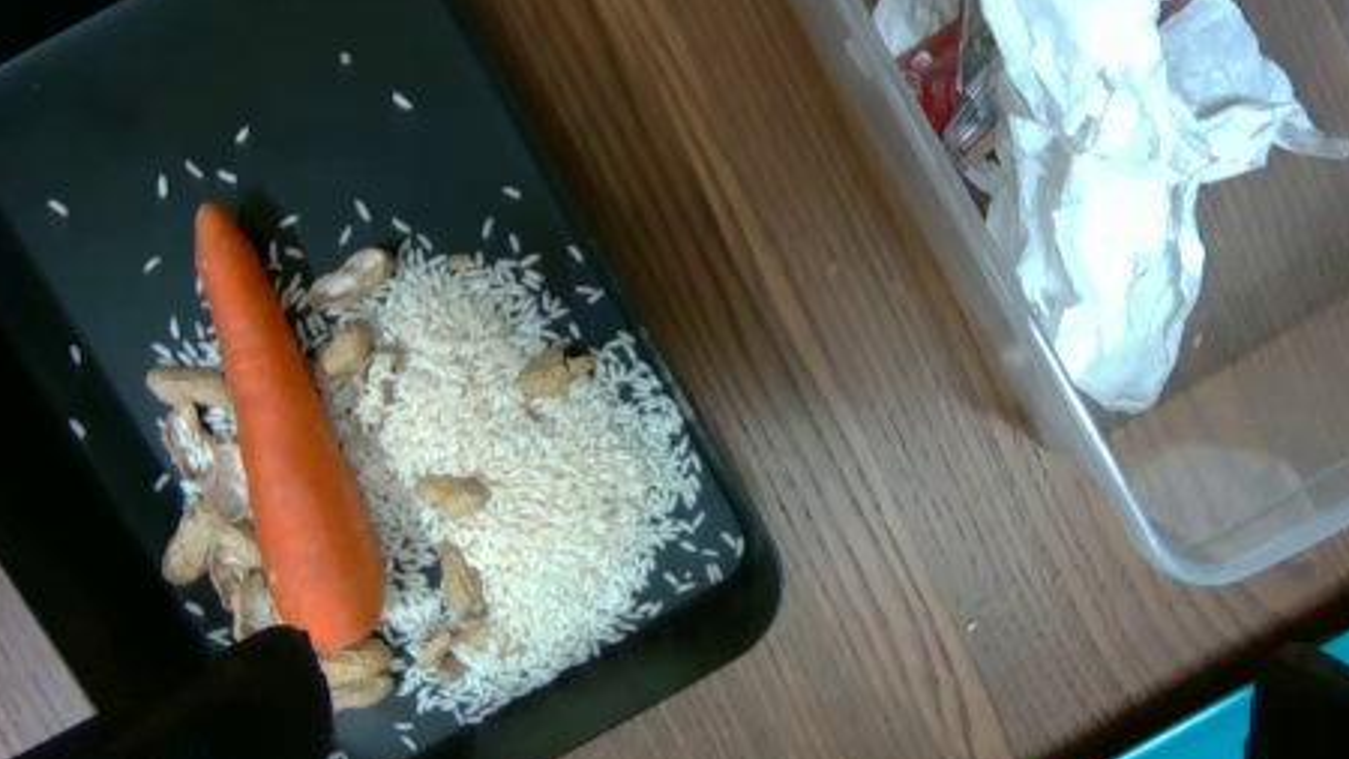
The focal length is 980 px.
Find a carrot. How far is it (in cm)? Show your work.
Position in the image: (304, 496)
Endpoints: (223, 209), (346, 642)
Size in the image = √((346 − 223)² + (642 − 209)²) = 450 px
Real size ≈ 13.3 cm
Depth = focal length × real size ÷ size in the image = 980 × 13.3 ÷ 450 = 29.0 cm
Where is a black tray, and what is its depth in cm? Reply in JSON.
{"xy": [64, 64], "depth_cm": 29.1}
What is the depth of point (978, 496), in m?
0.323
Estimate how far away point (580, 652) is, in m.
0.312
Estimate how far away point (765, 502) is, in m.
0.318
